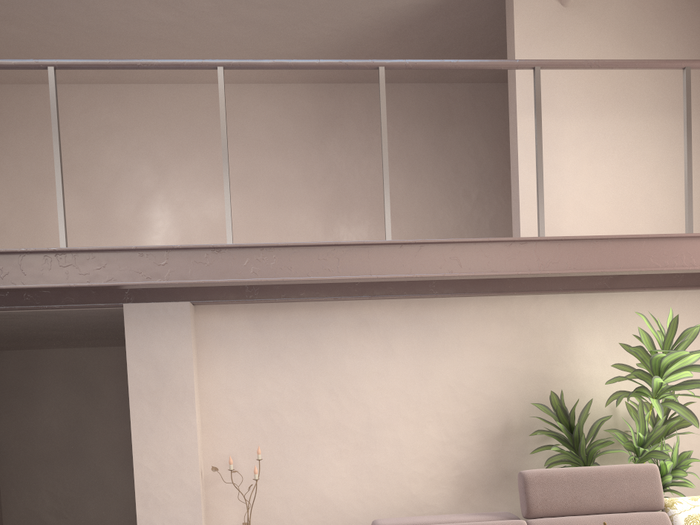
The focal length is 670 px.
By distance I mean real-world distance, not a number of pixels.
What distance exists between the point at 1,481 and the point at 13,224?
244cm

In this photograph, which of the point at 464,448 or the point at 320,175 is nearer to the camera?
the point at 464,448

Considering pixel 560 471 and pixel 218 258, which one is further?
pixel 218 258

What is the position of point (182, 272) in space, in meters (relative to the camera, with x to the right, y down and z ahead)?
(-0.90, 0.06, 3.74)

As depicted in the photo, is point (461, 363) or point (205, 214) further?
point (205, 214)

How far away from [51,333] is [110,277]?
2144 mm

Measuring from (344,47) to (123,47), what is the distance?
1754mm

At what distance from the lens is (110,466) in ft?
21.0

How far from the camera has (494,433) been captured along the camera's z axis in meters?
4.38

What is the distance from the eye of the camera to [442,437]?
4355 mm

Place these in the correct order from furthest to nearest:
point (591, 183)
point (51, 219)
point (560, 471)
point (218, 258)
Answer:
point (51, 219)
point (591, 183)
point (218, 258)
point (560, 471)

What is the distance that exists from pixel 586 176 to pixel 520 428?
1.78 metres

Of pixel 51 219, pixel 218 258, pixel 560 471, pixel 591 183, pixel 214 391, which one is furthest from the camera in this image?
pixel 51 219

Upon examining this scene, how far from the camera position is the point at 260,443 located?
426cm

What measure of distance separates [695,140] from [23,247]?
5454mm

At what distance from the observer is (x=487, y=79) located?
22.3 feet

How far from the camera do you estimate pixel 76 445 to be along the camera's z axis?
21.1 feet

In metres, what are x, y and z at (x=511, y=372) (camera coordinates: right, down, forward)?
(1.08, 0.72, 4.48)

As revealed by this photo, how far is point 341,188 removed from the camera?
6546mm

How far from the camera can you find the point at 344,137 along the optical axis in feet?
21.8

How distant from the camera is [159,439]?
159 inches

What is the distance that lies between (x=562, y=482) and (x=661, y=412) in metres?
0.74

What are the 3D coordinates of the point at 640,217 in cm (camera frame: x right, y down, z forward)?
(200, -30, 486)
